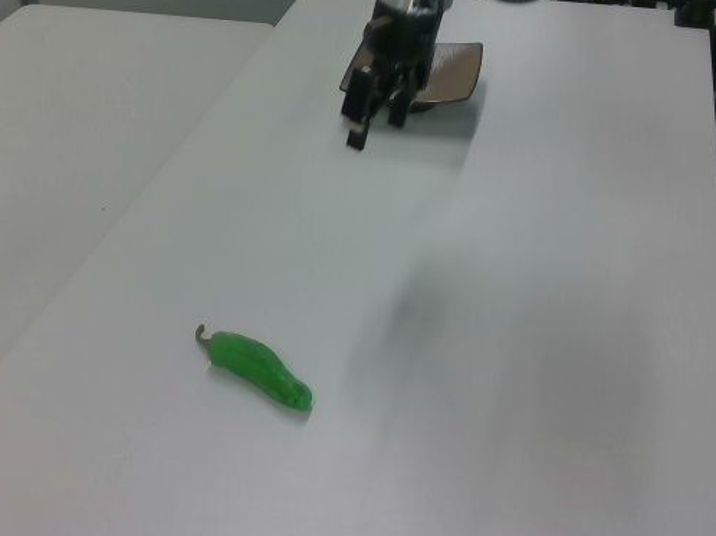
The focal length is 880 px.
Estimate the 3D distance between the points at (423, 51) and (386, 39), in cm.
4.4
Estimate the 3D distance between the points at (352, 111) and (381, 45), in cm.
7.8
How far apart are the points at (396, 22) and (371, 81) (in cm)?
6.7
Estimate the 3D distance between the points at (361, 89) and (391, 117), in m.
0.128
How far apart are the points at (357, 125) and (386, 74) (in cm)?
6.6
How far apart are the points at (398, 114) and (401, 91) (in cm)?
2.9
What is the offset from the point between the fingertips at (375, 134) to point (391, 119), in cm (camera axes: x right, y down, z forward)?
2.3, -2.1, 3.0
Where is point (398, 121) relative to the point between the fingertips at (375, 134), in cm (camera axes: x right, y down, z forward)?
3.1, -1.8, 2.4
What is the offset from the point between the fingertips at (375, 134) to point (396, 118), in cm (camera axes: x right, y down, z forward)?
2.8, -2.2, 2.5
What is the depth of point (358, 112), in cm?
96.2
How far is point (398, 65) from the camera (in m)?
0.982
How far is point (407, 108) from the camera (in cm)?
105.9
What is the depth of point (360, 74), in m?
0.948
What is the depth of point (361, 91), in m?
0.952
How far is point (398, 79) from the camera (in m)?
0.979
